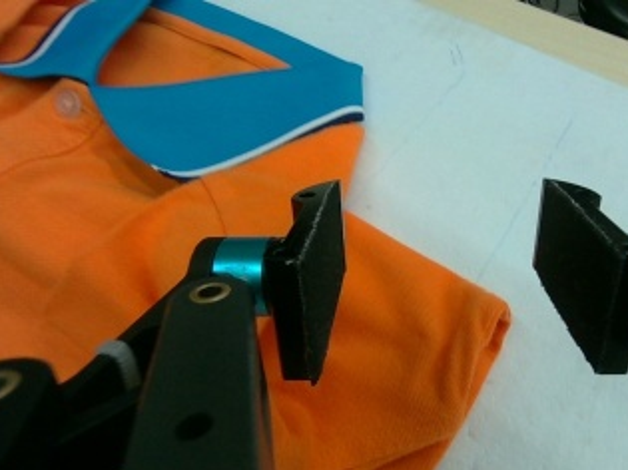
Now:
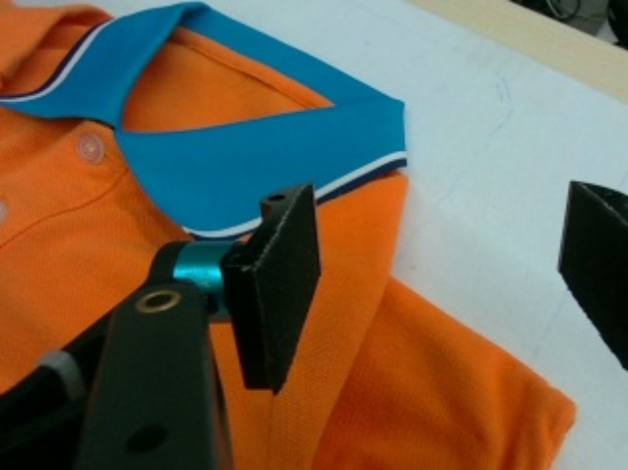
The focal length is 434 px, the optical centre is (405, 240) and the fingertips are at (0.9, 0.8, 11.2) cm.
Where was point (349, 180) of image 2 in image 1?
[307, 129]
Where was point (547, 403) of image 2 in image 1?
[481, 302]
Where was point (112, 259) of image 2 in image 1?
[88, 197]
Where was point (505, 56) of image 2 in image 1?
[459, 27]
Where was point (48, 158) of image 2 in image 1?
[29, 113]
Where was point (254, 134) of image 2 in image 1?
[218, 92]
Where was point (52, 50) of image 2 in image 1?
[33, 27]
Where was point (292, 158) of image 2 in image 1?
[253, 111]
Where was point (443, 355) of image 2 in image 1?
[392, 272]
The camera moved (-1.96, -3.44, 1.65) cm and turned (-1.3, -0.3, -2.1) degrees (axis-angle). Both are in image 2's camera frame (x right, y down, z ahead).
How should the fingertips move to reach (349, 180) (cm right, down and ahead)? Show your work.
Match in image 1: (307, 129)
Lens distortion: small
Without the rotation = (307, 129) rotated by (1.3, 0.3, 2.1) degrees = (313, 115)
Parallax in y = 115 - 180 = -65 px
Pixels from centre = 115 - 240 = -125 px
Depth = (focal length × move down - pixels from centre × move ahead) / parallax = (434 × (-3.44) - (-125) × 1.65) / (-65) = (-1492.96 - (-206.25)) / (-65) = -1286.71 / (-65) = 19.8 cm
Right of the camera = (x - centre x) × depth / focal length = (349 - 405) × 19.8 / 434 = -2.6 cm
Down from the camera = (y - centre y) × depth / focal length = (180 - 240) × 19.8 / 434 = -2.7 cm
Offset = (right, down, depth) - fingertips = (-2.6, -2.7, 19.8) - (0.9, 0.8, 11.2) = (-3.5, -3.5, 8.6) cm
Between the fingers? no
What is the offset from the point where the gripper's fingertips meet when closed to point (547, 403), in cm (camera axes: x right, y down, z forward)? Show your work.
Match in image 1: (481, 302)
Lens distortion: small
Without the rotation = (481, 302) rotated by (1.3, 0.3, 2.1) degrees = (481, 295)
Parallax in y = 295 - 403 = -108 px
Pixels from centre = 295 - 240 = 55 px
Depth = (focal length × move down - pixels from centre × move ahead) / parallax = (434 × (-3.44) - 55 × 1.65) / (-108) = (-1492.96 - 90.75) / (-108) = -1583.71 / (-108) = 14.7 cm
Right of the camera = (x - centre x) × depth / focal length = (547 - 405) × 14.7 / 434 = 4.8 cm
Down from the camera = (y - centre y) × depth / focal length = (403 - 240) × 14.7 / 434 = 5.5 cm
Offset = (right, down, depth) - fingertips = (4.8, 5.5, 14.7) - (0.9, 0.8, 11.2) = (3.9, 4.7, 3.5) cm
Between the fingers? no
